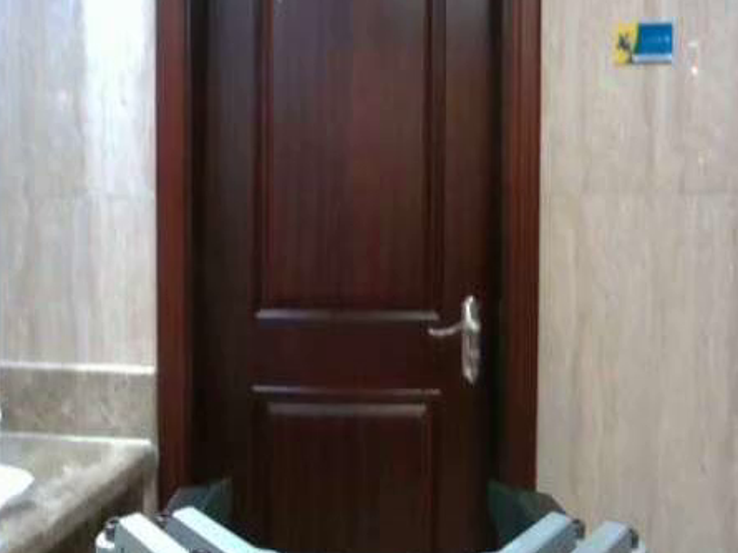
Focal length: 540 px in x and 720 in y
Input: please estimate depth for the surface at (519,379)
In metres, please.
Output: 1.145 m.
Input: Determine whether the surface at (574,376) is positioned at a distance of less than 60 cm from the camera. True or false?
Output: False.
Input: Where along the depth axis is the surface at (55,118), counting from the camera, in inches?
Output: 46.0 in.
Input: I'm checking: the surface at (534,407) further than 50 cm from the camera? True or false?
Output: True.
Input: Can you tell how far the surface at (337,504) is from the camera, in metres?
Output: 1.250 m.
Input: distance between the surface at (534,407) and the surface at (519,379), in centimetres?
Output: 5.4 cm.
